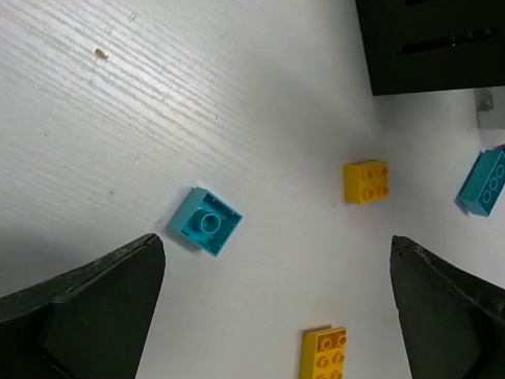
From the jaws, how far left or right is the orange two-by-four lego at [323, 365]?
A. 1.3 inches to the right
B. 1.3 inches to the left
A
how far away is the teal lego at [204, 222] from the camera in this shot
A. 6.8 inches
B. 10.3 inches
B
What's the distance to the orange two-by-four lego at [323, 365] from the camera position?
A. 6.8 inches
B. 13.0 inches
C. 1.9 inches
D. 3.6 inches
B
Would a move to the left bring the gripper in line with the teal lego at [204, 222]?
A. Yes
B. No
A
